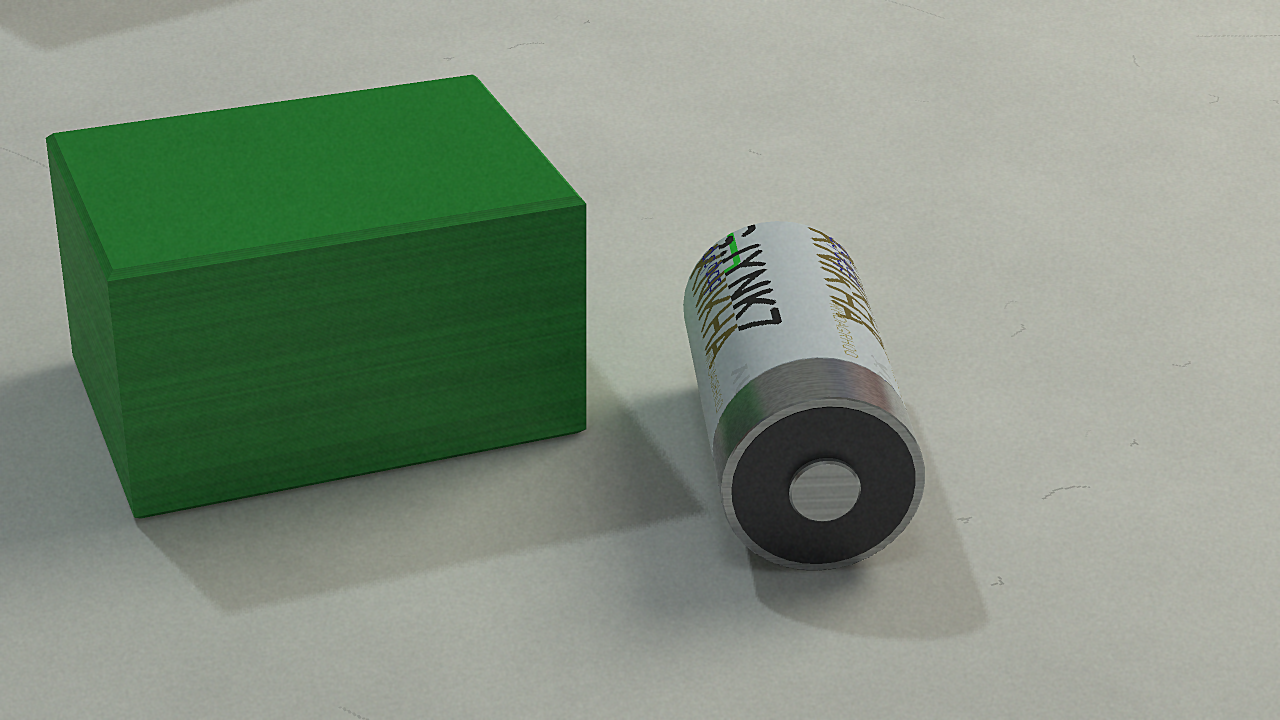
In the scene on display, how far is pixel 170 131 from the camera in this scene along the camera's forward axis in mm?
329

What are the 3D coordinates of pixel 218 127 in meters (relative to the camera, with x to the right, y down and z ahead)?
(-0.059, -0.033, 0.330)

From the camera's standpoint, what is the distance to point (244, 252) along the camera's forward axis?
29.7 centimetres

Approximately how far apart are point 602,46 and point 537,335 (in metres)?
0.15

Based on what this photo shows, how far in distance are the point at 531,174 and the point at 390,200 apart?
0.02 m

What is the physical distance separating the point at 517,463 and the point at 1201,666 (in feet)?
0.32

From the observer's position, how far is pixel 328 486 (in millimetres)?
318

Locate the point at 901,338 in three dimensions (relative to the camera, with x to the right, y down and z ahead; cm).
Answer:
(4.0, -0.3, 35.6)

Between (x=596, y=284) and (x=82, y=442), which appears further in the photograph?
(x=596, y=284)

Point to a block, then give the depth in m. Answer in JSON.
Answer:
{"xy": [319, 289], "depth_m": 0.303}

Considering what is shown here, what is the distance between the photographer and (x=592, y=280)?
371 mm

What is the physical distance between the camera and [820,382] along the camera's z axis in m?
0.29

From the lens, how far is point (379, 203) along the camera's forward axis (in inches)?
12.18

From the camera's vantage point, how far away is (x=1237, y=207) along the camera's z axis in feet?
1.30

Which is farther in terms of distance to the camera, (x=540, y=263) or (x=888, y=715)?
(x=540, y=263)

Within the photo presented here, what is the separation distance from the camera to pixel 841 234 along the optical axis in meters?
0.39

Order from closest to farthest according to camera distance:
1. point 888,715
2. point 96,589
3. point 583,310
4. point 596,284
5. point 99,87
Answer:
point 888,715 → point 96,589 → point 583,310 → point 596,284 → point 99,87

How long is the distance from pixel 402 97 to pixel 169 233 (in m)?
0.05
